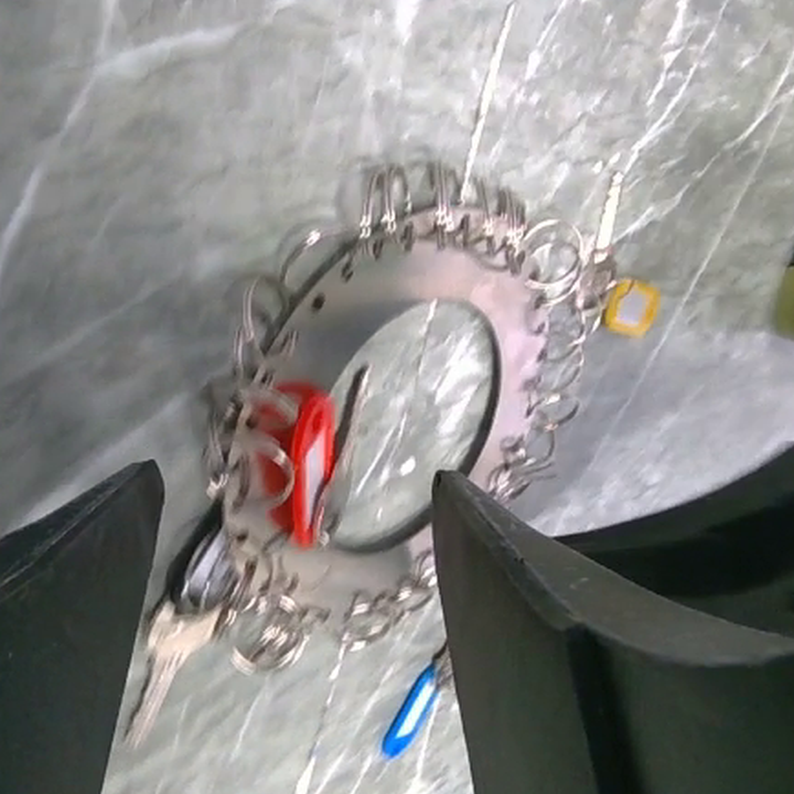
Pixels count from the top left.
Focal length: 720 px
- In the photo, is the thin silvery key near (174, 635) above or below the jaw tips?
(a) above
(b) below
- (b) below
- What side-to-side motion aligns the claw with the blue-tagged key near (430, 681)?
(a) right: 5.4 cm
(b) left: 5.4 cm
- (a) right: 5.4 cm
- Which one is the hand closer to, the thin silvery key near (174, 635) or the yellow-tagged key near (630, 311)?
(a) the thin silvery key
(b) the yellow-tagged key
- (a) the thin silvery key
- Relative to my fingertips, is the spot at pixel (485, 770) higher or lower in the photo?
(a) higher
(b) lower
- (b) lower
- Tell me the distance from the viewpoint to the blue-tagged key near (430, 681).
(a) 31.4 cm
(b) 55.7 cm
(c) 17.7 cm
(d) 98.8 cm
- (a) 31.4 cm
